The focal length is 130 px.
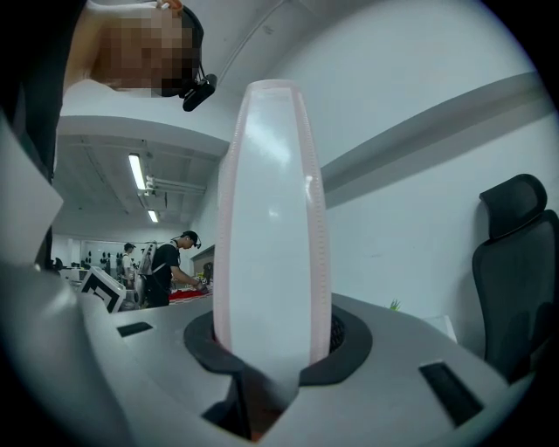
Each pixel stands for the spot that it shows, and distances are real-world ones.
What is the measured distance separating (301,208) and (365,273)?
0.668 metres

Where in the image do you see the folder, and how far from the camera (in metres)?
(271, 218), 0.067 metres

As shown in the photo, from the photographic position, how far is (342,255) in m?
0.640

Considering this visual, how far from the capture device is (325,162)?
566mm

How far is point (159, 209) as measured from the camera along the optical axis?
3.380 metres

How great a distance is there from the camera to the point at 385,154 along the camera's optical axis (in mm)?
489

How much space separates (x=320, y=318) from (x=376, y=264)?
0.639 m

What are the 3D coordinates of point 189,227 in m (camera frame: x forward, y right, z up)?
(4.433, -3.423, -0.204)

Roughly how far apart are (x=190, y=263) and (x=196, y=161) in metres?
3.787

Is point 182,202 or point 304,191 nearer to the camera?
point 304,191

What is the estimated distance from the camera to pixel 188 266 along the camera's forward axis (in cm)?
428.6

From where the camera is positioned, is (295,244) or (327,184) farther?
(327,184)

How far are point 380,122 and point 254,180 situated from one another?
2.072 feet

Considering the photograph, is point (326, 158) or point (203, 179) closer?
point (326, 158)

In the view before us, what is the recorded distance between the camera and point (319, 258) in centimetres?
6.2

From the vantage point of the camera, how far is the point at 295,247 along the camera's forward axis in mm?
63

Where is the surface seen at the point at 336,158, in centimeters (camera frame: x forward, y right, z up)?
(52.5, 25.2, 28.1)

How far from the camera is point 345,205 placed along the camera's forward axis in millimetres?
649
